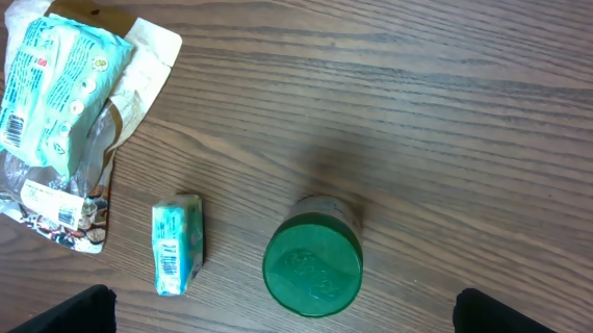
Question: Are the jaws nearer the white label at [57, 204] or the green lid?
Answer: The green lid.

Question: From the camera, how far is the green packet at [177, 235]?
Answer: 267 millimeters.

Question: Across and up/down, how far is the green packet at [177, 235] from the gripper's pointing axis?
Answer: 93 millimeters left and 79 millimeters down.

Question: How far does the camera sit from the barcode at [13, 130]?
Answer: 262 millimeters.

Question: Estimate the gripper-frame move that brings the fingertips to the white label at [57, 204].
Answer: 212 millimeters left, 72 millimeters down and 189 millimeters forward.

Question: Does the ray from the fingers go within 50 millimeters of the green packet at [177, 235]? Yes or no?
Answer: No.

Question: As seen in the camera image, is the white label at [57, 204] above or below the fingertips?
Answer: Above.

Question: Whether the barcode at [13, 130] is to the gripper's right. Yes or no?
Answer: No.

